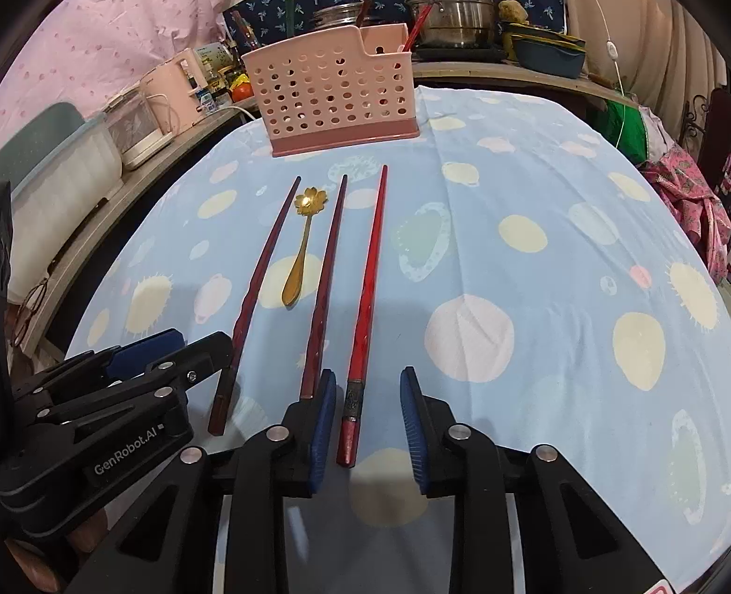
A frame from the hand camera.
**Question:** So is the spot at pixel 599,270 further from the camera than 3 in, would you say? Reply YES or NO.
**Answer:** YES

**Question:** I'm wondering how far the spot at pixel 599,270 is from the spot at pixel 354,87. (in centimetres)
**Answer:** Approximately 28.8 cm.

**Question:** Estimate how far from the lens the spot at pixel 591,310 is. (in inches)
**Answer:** About 5.0 in from the camera.

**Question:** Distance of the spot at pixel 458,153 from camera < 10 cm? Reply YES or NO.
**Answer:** NO

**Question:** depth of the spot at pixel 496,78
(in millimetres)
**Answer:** 500 mm, roughly.

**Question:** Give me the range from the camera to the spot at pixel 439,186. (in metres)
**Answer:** The spot at pixel 439,186 sits about 0.218 m away.

